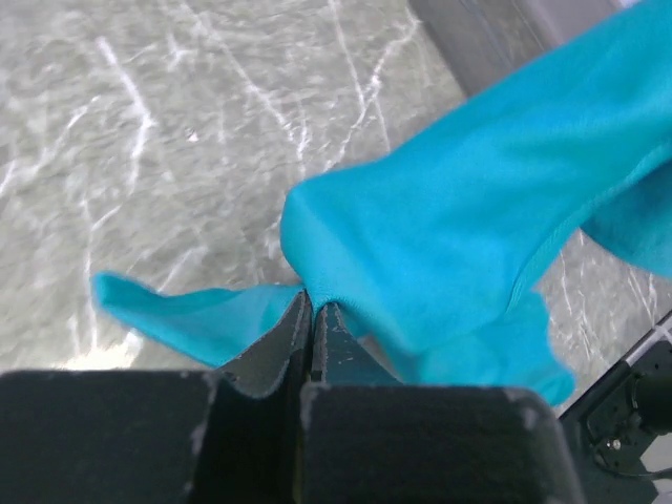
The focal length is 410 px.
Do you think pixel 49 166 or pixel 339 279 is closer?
pixel 339 279

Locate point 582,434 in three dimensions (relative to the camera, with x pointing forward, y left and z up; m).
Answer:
(0.435, -0.265, -0.192)

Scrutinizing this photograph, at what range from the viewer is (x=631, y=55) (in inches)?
6.64

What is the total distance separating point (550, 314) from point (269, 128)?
380mm

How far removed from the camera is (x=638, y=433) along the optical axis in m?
0.454

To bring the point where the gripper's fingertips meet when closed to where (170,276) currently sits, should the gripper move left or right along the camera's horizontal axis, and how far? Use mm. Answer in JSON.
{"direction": "left", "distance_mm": 129}

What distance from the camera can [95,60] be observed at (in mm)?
372

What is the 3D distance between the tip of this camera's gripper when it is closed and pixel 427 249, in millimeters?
66

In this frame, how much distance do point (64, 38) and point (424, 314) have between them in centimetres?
40.5

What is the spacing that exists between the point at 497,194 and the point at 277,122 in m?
0.294

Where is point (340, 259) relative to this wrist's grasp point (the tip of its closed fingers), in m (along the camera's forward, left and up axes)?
(0.024, -0.009, 0.015)

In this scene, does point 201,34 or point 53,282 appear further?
point 201,34

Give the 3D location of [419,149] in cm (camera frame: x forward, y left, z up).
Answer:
(19.7, -4.1, 5.0)

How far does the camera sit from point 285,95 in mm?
437

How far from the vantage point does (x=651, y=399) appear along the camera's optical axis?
1.457 feet

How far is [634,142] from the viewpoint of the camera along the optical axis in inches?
6.47

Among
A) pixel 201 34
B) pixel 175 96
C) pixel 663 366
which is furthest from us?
pixel 663 366

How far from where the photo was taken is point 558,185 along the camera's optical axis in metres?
0.180

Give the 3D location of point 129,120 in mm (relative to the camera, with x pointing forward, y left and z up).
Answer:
(366, 184, 121)

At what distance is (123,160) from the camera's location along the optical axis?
35.3cm

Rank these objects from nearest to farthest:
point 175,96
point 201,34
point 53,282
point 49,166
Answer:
1. point 53,282
2. point 49,166
3. point 175,96
4. point 201,34

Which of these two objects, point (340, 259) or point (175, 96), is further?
point (175, 96)

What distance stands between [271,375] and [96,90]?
0.389 metres

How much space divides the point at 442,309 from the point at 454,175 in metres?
0.060

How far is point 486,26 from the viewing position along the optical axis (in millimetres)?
613

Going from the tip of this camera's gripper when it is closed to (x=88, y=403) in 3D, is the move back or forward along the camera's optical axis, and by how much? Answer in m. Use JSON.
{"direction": "back", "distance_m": 0.117}

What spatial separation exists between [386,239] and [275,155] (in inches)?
10.01
